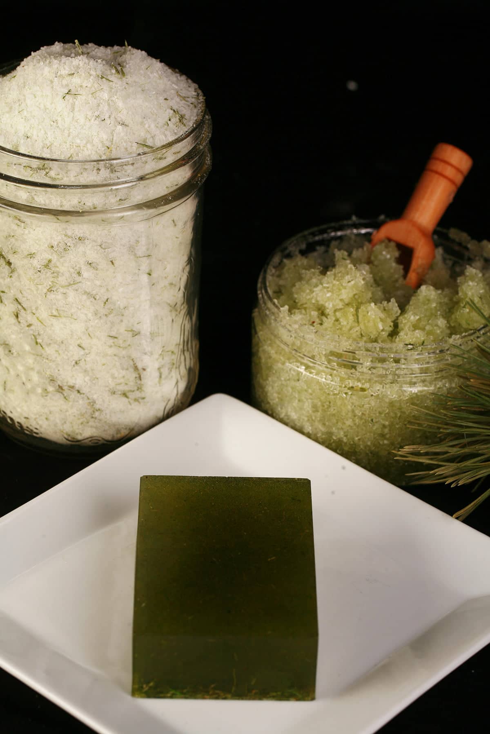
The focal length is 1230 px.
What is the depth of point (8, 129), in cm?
42.0
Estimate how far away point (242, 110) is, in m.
0.531
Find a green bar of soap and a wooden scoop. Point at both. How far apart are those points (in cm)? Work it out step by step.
Green bar of soap: at (225, 589), depth: about 39.0 cm
Wooden scoop: at (427, 208), depth: about 50.2 cm
Difference in the image plane: about 15.7 cm
Depth difference = 50.2 - 39.0 = 11.2 cm
Distance = sqrt(difference in the image plane^2 + depth difference^2) = sqrt(15.7^2 + 11.2^2) = 19.3 cm
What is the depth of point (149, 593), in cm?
38.8
